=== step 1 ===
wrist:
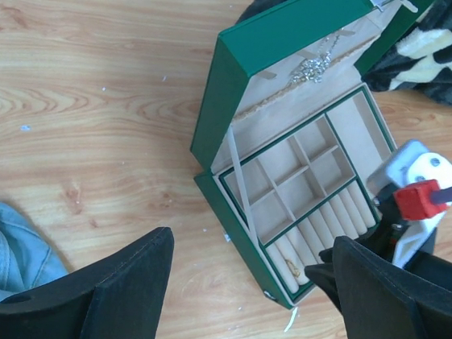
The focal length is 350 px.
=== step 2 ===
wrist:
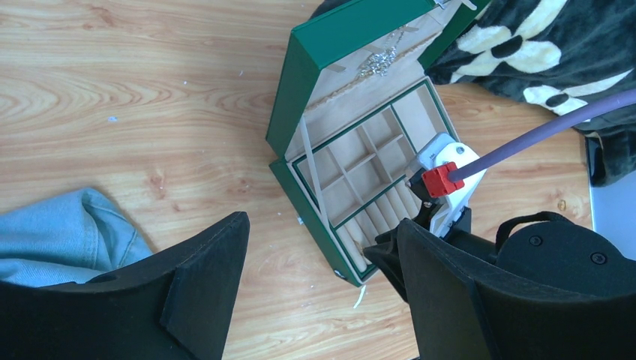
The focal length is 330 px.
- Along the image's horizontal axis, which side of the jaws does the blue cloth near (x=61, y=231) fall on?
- left
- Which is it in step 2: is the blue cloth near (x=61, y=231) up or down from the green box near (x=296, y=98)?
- down
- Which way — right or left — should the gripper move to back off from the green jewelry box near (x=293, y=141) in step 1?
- left
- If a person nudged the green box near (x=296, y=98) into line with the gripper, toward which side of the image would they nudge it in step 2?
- right
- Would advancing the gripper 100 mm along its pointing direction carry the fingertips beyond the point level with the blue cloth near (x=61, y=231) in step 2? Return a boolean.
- true
